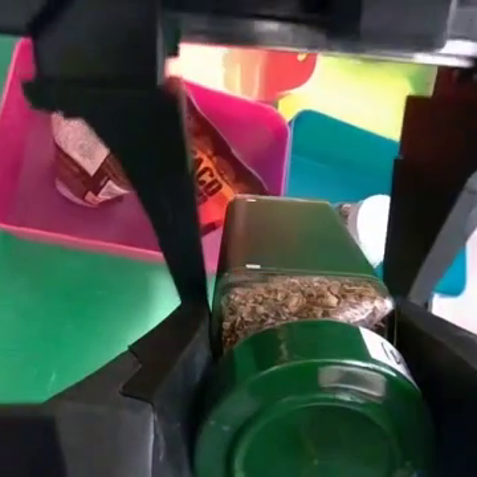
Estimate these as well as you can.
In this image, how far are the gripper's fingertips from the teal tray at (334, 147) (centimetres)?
29.4 cm
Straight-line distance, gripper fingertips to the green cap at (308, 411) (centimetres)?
3.8 cm
